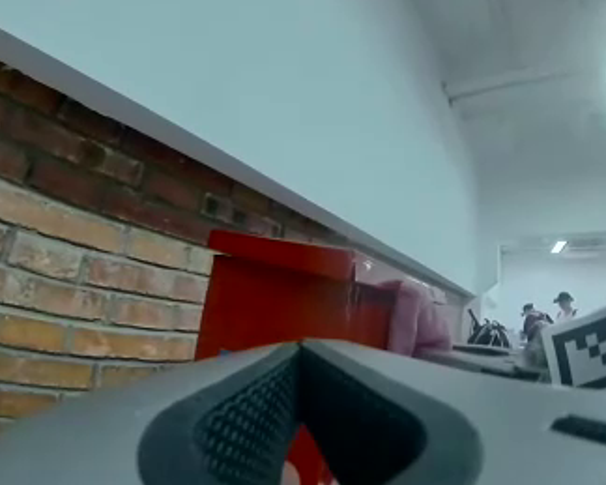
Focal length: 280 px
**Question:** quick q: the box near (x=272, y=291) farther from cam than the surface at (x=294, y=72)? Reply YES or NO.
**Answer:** NO

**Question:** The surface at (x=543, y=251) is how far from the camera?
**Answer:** 138.6 inches

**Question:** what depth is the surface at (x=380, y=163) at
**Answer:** 33.2 inches

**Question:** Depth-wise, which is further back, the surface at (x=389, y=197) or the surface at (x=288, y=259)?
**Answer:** the surface at (x=389, y=197)

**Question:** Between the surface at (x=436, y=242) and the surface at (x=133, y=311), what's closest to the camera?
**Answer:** the surface at (x=133, y=311)

